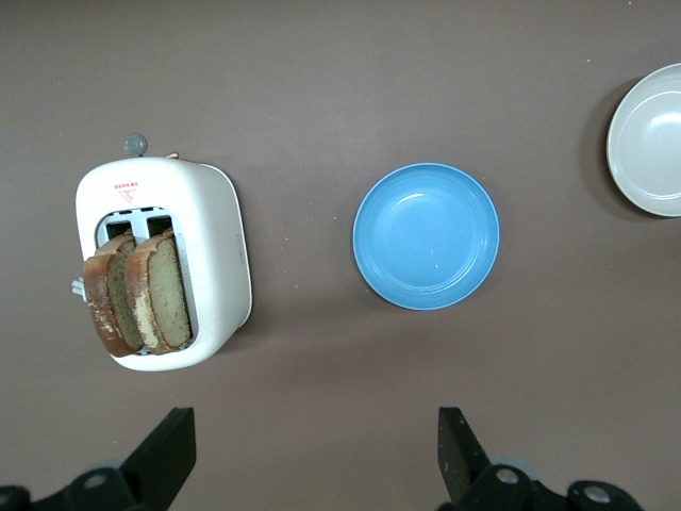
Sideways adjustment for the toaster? Left by 7.3in.
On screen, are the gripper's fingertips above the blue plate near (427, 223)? No.
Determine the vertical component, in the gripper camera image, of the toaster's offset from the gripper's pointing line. Up by 4.1in.
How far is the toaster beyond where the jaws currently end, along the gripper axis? ~9.9in.
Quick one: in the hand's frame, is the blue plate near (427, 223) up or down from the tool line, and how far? Up by 3.0in.
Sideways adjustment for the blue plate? Right by 4.9in.
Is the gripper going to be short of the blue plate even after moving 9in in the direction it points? Yes.
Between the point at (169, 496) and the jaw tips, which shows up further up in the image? The jaw tips.
